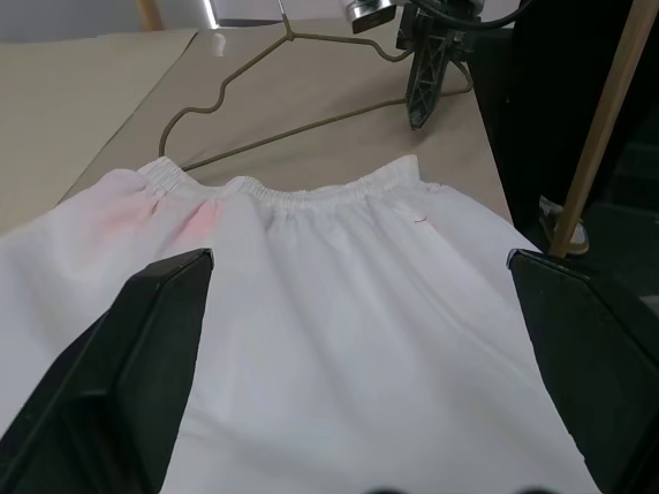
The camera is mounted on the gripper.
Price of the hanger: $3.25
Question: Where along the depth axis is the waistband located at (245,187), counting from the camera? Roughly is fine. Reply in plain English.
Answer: That's 36 centimetres.

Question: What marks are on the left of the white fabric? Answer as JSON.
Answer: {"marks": "pinkish-red stains"}

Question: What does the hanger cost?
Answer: $3.25

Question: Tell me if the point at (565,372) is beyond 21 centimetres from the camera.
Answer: No

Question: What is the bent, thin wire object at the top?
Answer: It is a clothes hanger.

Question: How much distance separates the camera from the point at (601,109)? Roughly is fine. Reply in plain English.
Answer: Maybe 73 centimetres.

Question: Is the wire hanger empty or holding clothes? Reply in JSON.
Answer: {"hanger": "empty"}

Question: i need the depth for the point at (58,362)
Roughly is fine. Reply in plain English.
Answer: Approximately 6 centimetres.

